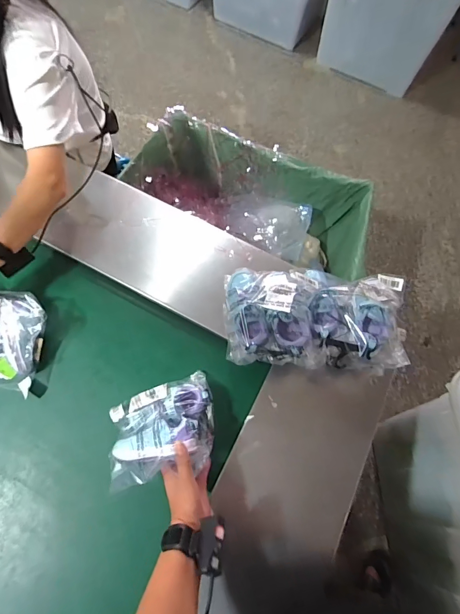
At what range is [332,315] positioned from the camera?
28.08 inches

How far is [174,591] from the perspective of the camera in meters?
0.465

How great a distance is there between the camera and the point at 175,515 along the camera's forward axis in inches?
22.26

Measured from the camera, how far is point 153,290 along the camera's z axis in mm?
898

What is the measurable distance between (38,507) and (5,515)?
5.7 cm

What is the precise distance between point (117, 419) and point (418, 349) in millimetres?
1498

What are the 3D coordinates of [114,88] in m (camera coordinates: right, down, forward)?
(-0.665, -1.249, 2.089)

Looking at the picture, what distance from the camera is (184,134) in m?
1.182

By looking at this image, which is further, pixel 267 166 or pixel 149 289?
pixel 267 166

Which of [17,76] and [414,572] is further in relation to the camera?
[414,572]

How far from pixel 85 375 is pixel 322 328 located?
50.0 centimetres

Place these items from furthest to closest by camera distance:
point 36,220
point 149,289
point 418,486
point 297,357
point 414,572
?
point 414,572, point 418,486, point 149,289, point 36,220, point 297,357

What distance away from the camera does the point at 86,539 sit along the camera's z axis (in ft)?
2.276

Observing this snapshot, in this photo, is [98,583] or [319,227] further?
[319,227]

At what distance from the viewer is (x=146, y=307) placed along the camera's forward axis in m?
0.822

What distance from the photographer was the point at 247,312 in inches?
27.02

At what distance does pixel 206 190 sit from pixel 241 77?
1.265 metres

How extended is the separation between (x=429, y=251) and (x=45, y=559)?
1931 millimetres

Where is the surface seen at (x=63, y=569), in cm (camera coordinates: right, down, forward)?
(-30.3, 47.6, 66.1)

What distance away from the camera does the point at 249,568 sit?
65.5 centimetres

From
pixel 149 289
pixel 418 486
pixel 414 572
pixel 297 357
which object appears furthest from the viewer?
pixel 414 572

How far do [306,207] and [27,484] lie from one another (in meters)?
1.039

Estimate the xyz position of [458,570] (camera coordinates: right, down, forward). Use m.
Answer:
(0.580, 0.666, 0.923)
